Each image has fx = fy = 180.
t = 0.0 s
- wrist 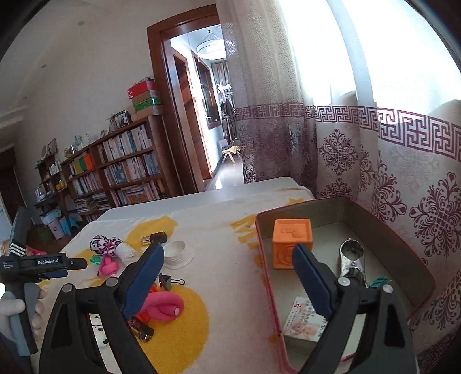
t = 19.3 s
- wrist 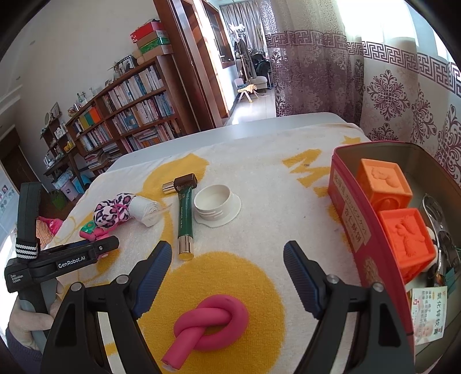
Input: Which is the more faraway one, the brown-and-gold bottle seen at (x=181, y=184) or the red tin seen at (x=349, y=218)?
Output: brown-and-gold bottle
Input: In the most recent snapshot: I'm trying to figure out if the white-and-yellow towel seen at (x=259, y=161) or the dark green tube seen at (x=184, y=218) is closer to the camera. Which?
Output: dark green tube
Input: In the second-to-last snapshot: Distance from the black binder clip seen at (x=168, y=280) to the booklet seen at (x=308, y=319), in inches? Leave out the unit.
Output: 7.6
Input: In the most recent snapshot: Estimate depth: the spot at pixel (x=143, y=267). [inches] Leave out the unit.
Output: 3.2
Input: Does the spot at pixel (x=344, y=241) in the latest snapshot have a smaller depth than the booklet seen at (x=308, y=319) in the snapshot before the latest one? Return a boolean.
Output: False
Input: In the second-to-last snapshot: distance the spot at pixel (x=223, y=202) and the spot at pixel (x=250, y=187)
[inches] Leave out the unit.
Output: 4.9
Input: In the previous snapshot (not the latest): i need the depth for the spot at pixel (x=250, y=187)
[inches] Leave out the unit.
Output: 22.3
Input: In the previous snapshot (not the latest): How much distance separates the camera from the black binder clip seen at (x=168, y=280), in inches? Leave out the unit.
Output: 9.0
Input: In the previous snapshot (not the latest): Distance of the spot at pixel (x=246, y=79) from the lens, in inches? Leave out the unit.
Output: 19.6
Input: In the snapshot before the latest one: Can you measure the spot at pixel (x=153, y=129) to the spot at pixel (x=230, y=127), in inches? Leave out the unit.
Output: 110.3
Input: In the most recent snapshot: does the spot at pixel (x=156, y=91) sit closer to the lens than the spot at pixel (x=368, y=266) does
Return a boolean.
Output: False
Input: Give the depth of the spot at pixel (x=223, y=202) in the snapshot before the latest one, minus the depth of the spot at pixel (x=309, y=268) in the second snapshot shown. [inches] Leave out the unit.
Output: 16.3
